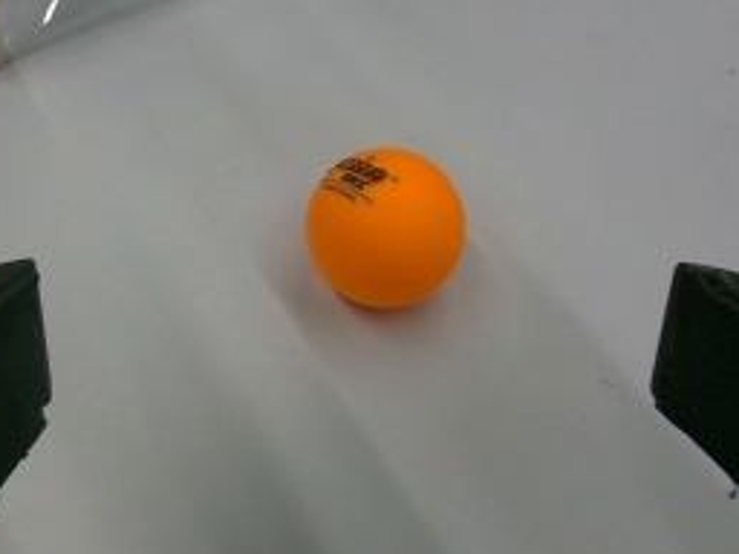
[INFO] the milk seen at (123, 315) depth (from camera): Not in this picture
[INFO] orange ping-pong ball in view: Yes
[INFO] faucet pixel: Not found
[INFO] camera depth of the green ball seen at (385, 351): Can't see any green ball
